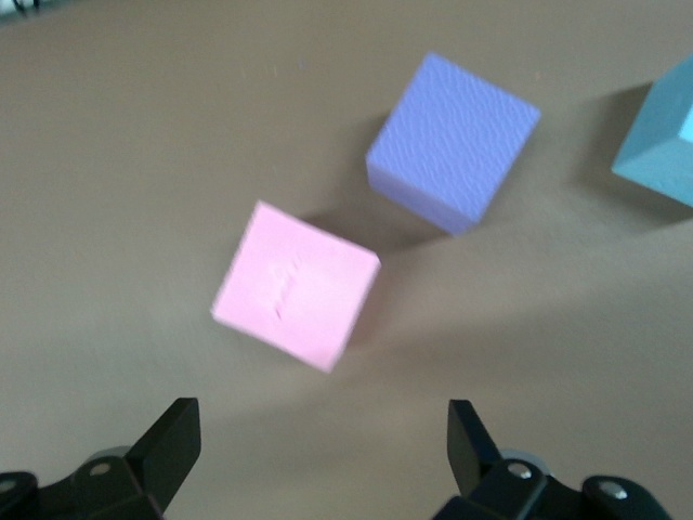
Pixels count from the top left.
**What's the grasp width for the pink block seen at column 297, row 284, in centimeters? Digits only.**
6.5

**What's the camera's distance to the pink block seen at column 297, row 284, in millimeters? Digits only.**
199

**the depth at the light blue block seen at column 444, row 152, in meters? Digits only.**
0.194

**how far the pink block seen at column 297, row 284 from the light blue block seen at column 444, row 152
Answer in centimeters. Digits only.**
9.2

